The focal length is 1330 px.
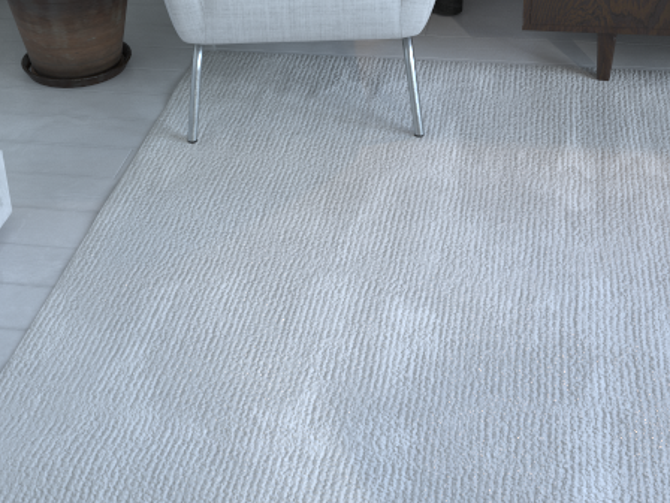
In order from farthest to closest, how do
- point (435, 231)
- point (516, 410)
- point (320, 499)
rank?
point (435, 231), point (516, 410), point (320, 499)

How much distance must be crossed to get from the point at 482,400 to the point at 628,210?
63 cm

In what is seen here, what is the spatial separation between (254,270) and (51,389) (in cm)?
45

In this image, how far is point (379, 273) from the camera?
7.59 ft

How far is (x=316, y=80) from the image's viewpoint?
9.77ft

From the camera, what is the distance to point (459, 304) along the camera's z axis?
7.31 ft

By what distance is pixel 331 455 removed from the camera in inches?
75.8

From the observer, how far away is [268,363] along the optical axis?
2107mm

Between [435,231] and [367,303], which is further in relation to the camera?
[435,231]

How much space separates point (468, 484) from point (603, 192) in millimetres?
848

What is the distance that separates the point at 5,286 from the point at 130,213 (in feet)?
0.98

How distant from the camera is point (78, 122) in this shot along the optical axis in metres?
2.84

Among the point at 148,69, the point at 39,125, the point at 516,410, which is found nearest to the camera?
the point at 516,410

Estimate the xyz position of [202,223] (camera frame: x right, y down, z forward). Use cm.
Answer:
(-25, -5, 247)

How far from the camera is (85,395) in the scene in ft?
6.71

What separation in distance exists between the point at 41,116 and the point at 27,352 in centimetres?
88

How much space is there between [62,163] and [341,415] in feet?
3.25

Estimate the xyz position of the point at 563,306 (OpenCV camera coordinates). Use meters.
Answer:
(0.37, 0.09, 2.21)

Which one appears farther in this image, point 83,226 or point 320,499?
point 83,226

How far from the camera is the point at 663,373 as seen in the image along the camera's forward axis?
6.76ft

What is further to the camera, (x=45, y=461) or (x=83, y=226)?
(x=83, y=226)

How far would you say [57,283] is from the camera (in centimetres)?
231

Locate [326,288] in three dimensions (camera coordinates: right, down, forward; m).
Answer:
(-0.01, 0.06, 2.28)
